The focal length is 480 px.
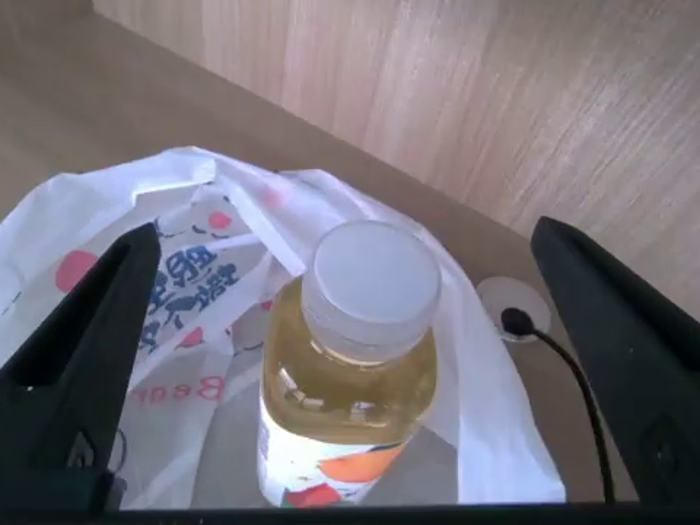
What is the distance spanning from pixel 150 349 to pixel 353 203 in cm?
13.8

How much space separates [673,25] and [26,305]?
383 millimetres

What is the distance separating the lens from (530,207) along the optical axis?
0.409 m

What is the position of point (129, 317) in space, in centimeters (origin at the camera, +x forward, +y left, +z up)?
(9.2, 4.5, -1.1)

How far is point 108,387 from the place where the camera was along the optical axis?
8.1cm

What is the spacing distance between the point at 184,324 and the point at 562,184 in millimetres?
302

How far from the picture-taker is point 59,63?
0.463m

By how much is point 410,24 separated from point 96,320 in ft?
1.166

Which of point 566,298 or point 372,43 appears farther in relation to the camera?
point 372,43

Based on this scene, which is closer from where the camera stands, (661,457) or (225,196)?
(661,457)

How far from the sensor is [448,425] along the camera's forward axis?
0.714 feet

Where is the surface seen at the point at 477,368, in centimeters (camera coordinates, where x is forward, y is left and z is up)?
(21.4, -5.5, -4.7)

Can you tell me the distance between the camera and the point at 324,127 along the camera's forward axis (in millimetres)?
460

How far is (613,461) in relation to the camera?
0.986 ft

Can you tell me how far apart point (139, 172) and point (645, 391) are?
9.04 inches

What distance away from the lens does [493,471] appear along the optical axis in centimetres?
20.0

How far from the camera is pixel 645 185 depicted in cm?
35.5

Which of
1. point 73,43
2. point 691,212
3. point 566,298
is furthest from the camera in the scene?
point 73,43

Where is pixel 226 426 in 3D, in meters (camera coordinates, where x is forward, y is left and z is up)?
(0.266, 0.071, -0.095)

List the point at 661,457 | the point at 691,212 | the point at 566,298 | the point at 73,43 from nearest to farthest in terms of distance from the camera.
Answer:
the point at 661,457 < the point at 566,298 < the point at 691,212 < the point at 73,43

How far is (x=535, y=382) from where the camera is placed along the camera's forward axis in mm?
317

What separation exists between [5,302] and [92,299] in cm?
14.8

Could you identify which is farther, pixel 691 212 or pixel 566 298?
pixel 691 212
